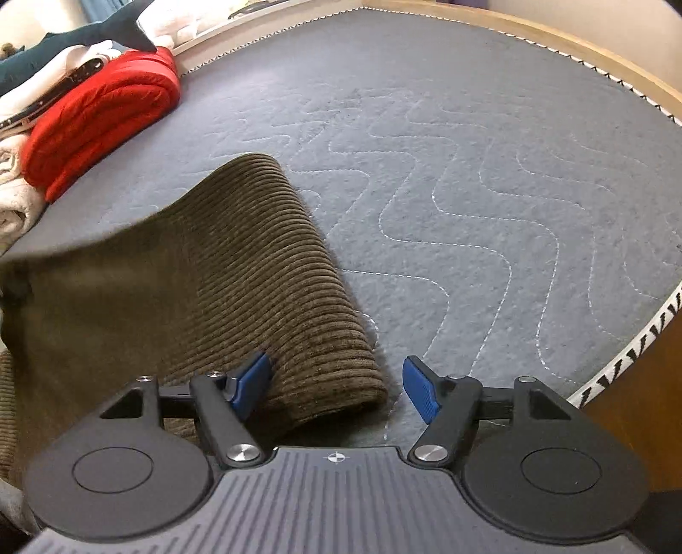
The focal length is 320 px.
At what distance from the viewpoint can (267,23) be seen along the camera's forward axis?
972mm

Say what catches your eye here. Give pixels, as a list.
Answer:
- brown corduroy pants (239, 277)

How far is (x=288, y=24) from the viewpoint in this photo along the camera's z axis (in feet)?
3.297

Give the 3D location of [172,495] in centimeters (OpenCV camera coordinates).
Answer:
(-2.9, 3.6, 4.1)

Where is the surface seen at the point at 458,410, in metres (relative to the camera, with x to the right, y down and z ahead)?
(0.031, 0.032, 0.075)

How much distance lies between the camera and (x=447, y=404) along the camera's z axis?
0.078 meters

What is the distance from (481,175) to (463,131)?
0.292 ft

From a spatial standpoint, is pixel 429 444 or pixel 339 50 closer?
pixel 429 444

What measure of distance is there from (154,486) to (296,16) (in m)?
1.526

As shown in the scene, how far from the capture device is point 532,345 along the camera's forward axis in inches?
6.71

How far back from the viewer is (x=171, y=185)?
44.3 cm

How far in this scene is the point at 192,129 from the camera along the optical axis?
57.0 cm

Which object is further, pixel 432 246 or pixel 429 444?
pixel 432 246

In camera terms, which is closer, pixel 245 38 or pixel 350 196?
pixel 350 196

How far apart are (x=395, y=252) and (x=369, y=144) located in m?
0.175

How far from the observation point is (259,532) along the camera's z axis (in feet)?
0.123

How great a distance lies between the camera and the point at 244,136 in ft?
1.508

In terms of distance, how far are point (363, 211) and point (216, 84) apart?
0.804 m
